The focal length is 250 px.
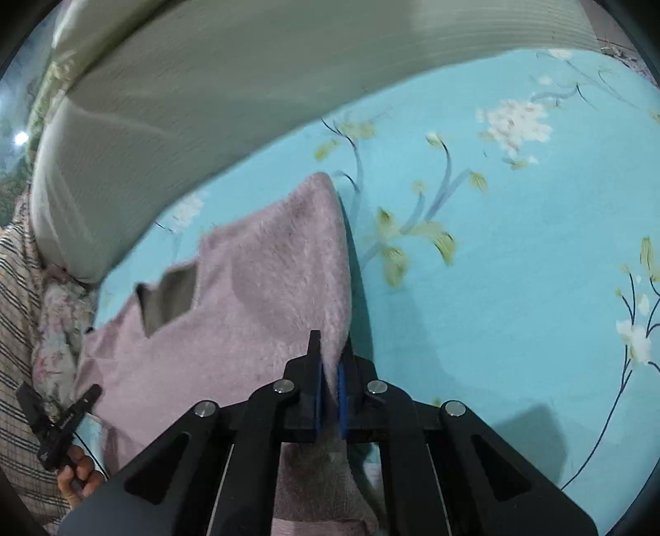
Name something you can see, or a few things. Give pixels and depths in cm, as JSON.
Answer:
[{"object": "blue floral sheet", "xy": [495, 268], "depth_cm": 11.9}]

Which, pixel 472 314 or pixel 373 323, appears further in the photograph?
pixel 373 323

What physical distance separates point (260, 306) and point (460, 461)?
16.0cm

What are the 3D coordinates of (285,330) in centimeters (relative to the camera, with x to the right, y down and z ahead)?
(-2.8, 4.0, 15.8)

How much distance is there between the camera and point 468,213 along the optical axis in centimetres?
14.1

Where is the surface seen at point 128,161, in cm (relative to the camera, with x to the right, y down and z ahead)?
(-30.3, -16.0, 26.5)

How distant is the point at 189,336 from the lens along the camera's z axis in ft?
0.691

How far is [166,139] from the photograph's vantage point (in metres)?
0.261

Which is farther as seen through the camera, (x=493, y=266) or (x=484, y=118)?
(x=484, y=118)

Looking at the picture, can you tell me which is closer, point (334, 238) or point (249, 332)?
point (334, 238)

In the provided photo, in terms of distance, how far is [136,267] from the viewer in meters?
0.349

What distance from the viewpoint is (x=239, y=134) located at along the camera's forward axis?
0.283 metres

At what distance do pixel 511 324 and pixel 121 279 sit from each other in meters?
0.573

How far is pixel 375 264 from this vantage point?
0.519 feet

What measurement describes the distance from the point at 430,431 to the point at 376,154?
8.16 inches

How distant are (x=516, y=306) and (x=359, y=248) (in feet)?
0.350

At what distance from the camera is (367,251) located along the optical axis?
166 millimetres

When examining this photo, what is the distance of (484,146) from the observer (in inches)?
6.04
